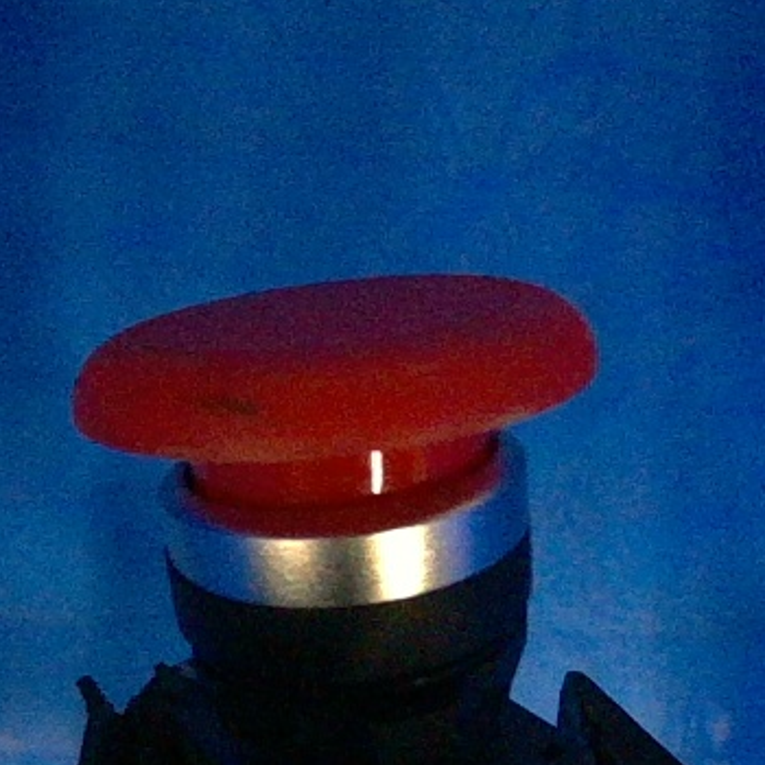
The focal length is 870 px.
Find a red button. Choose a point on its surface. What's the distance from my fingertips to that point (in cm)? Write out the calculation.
Where the fingertips would meet: at (379, 700), depth ≈ 10.0 cm
Red button: at (350, 390), depth ≈ 6.4 cm
Forward = object depth - fingertip depth = 6.4 - 10.0 = -3.6 cm
Right of the fingertips ≈ -0.5 cm
Down from the fingertips ≈ -3.1 cm
Total distance = √(forward² + right² + down²) = √((-3.6)² + (-0.5)² + (-3.1)²) = 4.8 cm
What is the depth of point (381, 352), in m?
0.07
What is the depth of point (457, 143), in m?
0.20
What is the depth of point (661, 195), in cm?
20.4
